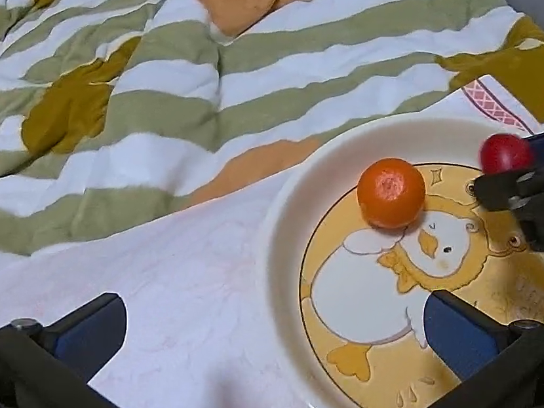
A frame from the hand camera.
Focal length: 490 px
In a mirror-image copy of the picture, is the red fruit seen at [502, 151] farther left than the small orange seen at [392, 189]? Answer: Yes.
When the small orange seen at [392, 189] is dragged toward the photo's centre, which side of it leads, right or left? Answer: Left.
